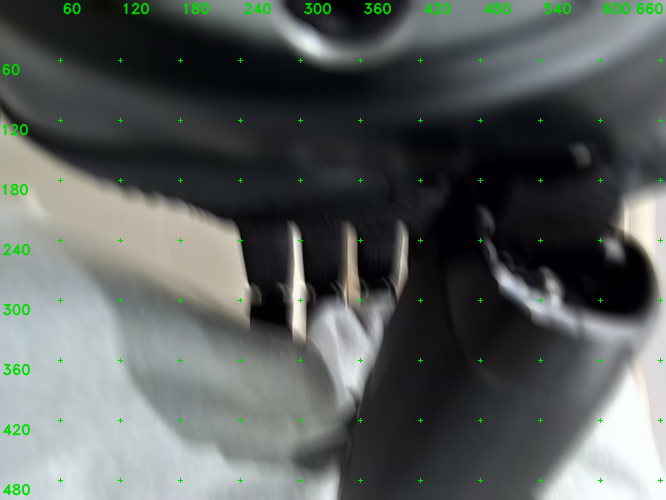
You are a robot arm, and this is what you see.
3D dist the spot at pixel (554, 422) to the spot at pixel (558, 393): 9 mm
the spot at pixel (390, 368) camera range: 90 mm
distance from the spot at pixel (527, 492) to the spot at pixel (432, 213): 74 mm
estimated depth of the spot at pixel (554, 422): 69 mm
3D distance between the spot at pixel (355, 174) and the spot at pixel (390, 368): 51 mm
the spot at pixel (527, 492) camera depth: 82 mm
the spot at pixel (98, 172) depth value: 77 mm
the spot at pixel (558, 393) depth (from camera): 65 mm
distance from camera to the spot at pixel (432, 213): 82 mm
